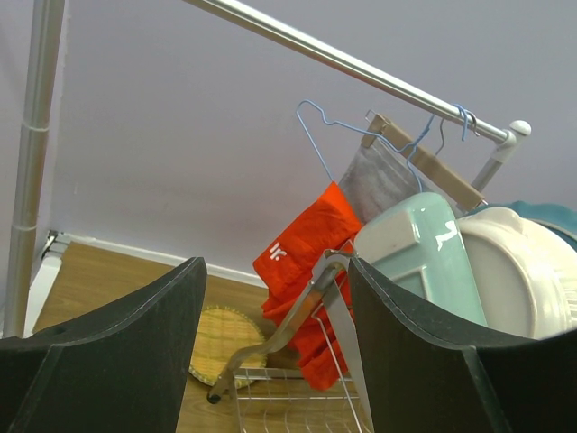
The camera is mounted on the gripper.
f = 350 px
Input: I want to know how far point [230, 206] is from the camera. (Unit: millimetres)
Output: Estimated at 779 millimetres.
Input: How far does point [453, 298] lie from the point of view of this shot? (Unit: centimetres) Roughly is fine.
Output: Estimated at 29 centimetres.
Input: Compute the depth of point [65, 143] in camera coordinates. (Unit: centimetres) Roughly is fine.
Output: About 65 centimetres.
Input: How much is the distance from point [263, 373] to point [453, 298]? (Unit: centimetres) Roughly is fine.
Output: Around 46 centimetres, point to point.
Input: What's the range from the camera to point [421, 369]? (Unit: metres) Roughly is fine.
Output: 0.07 metres from the camera.
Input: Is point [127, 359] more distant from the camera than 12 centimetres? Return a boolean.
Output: False
